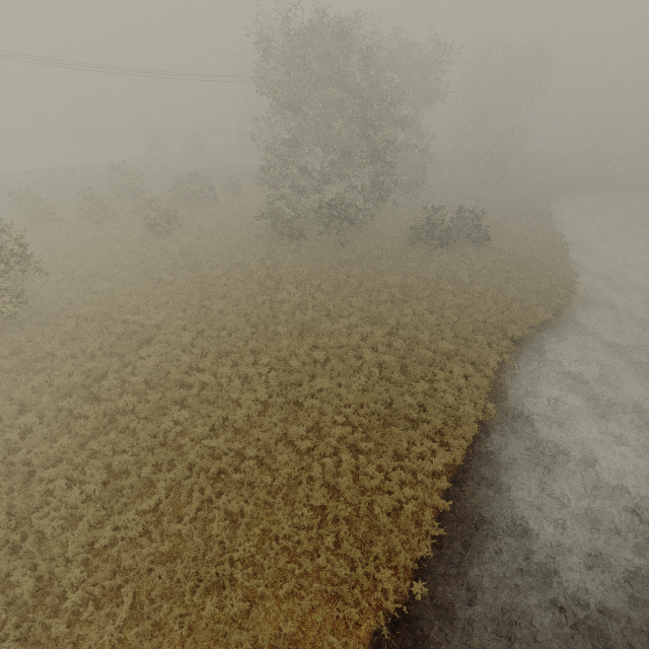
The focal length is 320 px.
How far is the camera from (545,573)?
32.8 ft

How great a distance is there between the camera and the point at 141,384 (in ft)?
46.4

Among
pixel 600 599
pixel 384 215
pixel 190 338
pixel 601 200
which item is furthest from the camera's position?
pixel 601 200

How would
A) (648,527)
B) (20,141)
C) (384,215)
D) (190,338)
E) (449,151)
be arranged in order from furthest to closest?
(449,151), (20,141), (384,215), (190,338), (648,527)

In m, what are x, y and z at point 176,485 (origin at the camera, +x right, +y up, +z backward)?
(-5.11, -5.57, -11.24)

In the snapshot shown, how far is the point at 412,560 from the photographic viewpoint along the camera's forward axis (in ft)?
32.6

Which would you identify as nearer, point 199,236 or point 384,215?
point 199,236

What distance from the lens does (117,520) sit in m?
10.0

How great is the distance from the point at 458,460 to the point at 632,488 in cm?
672

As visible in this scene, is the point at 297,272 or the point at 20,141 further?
the point at 20,141

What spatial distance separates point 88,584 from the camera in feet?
28.7

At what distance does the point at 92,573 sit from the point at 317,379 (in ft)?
31.6

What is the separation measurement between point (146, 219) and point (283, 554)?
26.8m

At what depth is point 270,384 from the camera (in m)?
14.7

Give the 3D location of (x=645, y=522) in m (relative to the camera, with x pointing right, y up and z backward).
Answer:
(11.28, -6.97, -11.41)

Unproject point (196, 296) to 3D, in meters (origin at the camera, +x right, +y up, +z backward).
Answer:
(-7.84, 1.71, -19.84)

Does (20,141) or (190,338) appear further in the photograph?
(20,141)

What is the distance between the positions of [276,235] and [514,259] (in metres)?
20.3

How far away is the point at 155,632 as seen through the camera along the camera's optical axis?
8.03m
